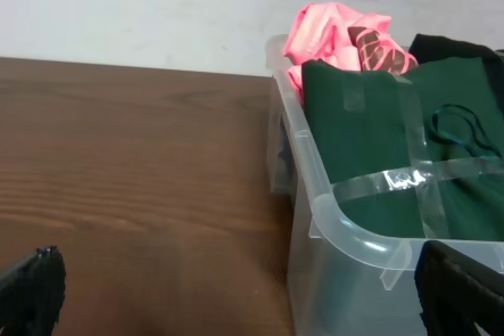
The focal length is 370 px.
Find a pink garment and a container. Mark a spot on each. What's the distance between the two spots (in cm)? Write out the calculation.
Pink garment: pixel (339, 35), depth: about 32.3 cm
Container: pixel (352, 291), depth: about 18.1 cm
Gap in the image plane: about 16.6 cm
Depth gap = 32.3 - 18.1 = 14.2 cm
Distance = sqrt(gap in the image plane^2 + depth gap^2) = sqrt(16.6^2 + 14.2^2) = 21.8 cm
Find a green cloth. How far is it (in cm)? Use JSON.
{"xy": [498, 210], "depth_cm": 19.3}
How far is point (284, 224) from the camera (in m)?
0.34
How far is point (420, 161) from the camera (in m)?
0.22
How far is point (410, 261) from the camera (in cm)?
8.6
